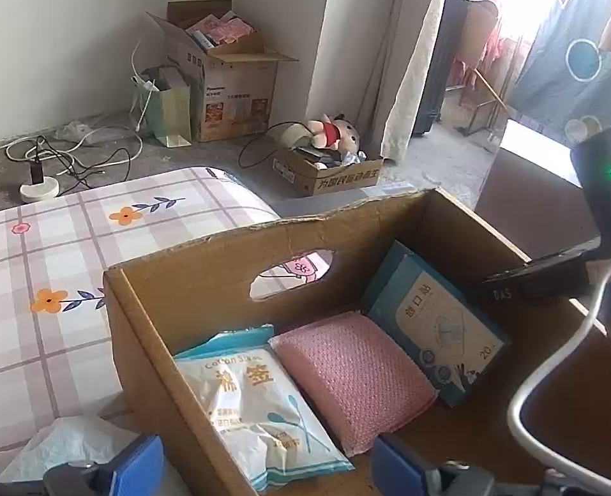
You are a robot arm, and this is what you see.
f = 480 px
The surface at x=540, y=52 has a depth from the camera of 210.8 centimetres.
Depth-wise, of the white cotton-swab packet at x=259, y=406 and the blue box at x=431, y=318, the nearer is the white cotton-swab packet.
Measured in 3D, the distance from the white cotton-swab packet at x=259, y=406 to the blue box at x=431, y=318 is 15.2 centimetres.
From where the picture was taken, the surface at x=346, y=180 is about 157.9 centimetres away.
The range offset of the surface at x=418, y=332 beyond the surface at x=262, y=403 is 6.5 centimetres.
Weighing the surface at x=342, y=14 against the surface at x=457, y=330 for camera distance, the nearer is the surface at x=457, y=330.
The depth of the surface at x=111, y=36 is 162.6 centimetres.
